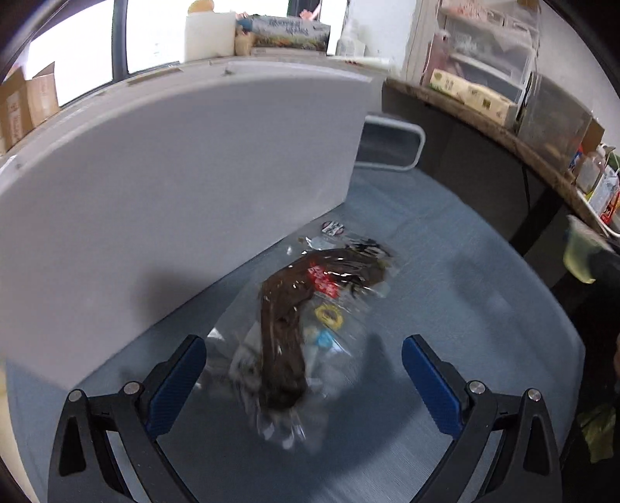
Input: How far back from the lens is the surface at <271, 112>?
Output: 3.8 in
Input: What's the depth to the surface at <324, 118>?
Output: 4.9 in
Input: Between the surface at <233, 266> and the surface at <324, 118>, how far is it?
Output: 4.4 in
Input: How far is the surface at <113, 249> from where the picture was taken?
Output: 3.0 in
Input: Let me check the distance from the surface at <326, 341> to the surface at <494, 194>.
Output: 38.4 in
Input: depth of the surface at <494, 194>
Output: 27.0 in
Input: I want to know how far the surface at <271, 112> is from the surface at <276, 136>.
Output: 0.6 in
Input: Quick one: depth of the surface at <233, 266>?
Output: 6.1 in
